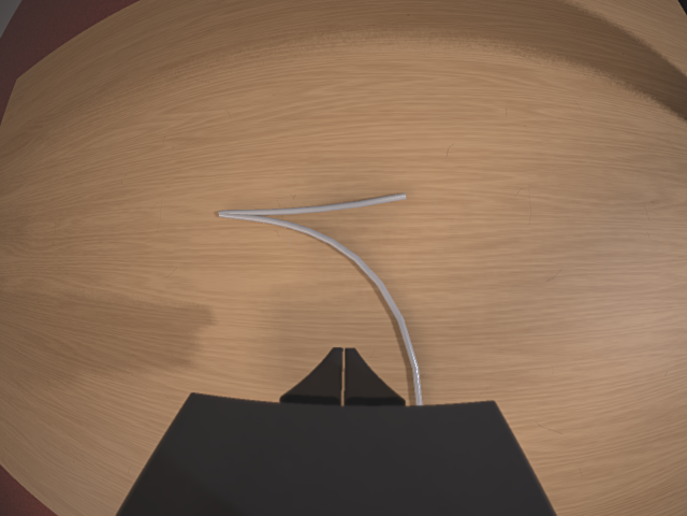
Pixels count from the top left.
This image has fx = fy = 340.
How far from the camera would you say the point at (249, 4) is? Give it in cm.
About 26.8 centimeters
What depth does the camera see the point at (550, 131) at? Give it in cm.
About 20.9 centimeters
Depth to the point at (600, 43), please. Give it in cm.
About 20.4 centimeters
